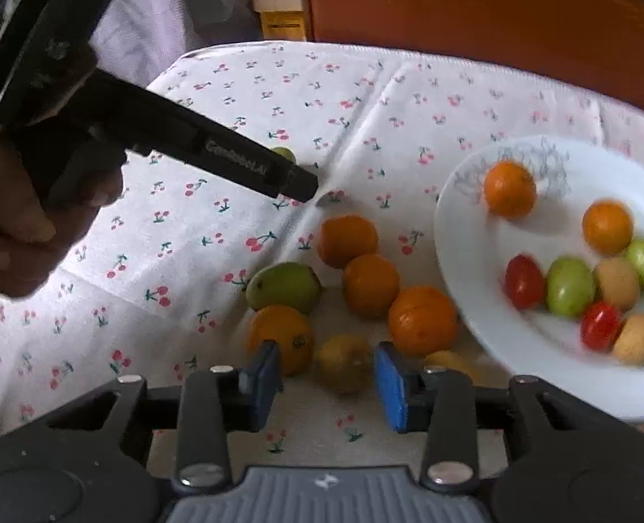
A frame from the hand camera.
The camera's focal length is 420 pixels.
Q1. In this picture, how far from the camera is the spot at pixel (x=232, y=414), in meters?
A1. 0.092 meters

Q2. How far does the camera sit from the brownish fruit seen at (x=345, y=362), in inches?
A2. 6.9 inches

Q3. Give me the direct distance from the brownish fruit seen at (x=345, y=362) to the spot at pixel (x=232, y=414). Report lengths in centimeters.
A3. 9.0 centimeters

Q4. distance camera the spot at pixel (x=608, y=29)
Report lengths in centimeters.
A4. 26.6 centimeters

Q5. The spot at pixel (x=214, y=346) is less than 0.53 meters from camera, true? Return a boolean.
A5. true

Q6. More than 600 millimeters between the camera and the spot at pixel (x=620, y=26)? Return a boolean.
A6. false

